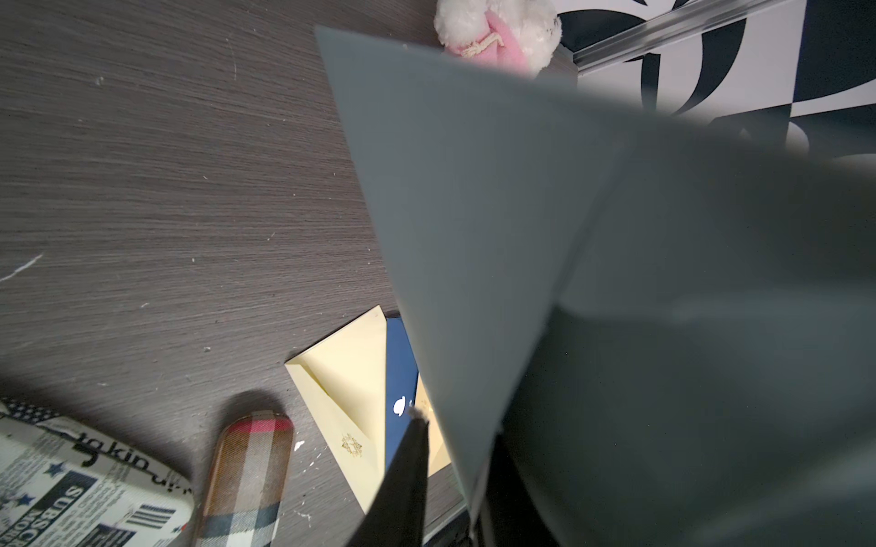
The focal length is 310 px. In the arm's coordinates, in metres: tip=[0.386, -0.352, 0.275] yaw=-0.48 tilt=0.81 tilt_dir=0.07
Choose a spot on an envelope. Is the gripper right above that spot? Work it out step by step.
Envelope: at (339, 373)
Going straight down, the gripper lands at: (265, 305)
Offset right in the image: about 0.066 m
Offset up in the image: about -0.079 m
Image right, in the arm's axes = (cos(yaw), sin(yaw)) = (cos(-0.48), sin(-0.48)) = (0.887, -0.462)
Image up, in the arm's axes = (-sin(yaw), cos(yaw)) = (0.462, 0.887)
Move = offset right * image right + offset up * image up = 0.066 * (0.887, -0.462) + (-0.079) * (0.462, 0.887) = (0.022, -0.101) m
Goal = tip + move = (0.386, -0.352) + (0.022, -0.101) = (0.408, -0.453) m
Length of the move = sqrt(0.022^2 + (-0.101)^2) = 0.103 m
Lined up (within 0.02 m)? 0.103 >= 0.02, so no
